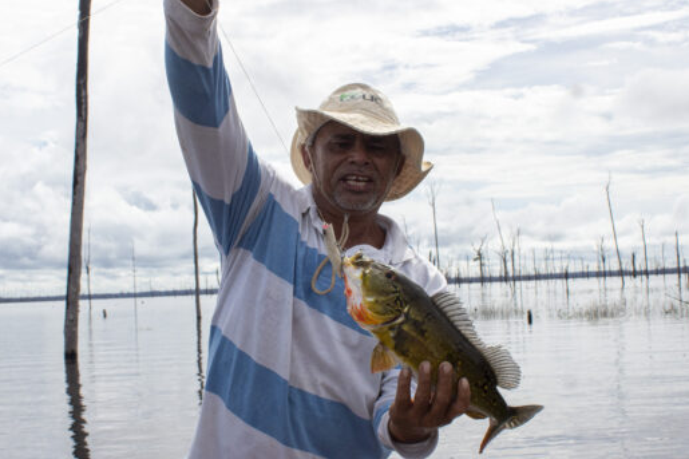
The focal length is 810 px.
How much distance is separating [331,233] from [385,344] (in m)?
0.44

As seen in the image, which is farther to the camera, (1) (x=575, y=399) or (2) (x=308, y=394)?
(1) (x=575, y=399)

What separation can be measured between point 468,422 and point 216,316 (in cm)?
985

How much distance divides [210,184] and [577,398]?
12.1 metres

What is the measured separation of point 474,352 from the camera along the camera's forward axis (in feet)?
8.92

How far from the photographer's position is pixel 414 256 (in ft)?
10.7

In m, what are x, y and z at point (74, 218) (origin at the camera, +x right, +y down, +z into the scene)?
(-6.04, -0.24, 17.93)

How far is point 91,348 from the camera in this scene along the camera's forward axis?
97.3 ft

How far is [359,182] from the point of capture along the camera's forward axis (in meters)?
3.10

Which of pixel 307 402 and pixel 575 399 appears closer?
pixel 307 402

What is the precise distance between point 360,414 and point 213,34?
54.7 inches

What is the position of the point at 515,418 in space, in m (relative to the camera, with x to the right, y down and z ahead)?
(0.61, 0.68, 2.92)

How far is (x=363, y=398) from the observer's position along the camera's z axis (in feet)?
9.09

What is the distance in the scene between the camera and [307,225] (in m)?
3.04

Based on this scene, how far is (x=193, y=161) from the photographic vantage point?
2.78 m

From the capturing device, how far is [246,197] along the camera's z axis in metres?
2.94

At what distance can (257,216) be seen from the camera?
9.81 ft

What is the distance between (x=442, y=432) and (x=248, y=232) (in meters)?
9.13

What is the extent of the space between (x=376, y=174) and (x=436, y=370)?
2.95 feet

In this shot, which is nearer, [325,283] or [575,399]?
[325,283]

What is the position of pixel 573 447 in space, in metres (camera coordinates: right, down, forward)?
(2.85, 2.72, 10.17)
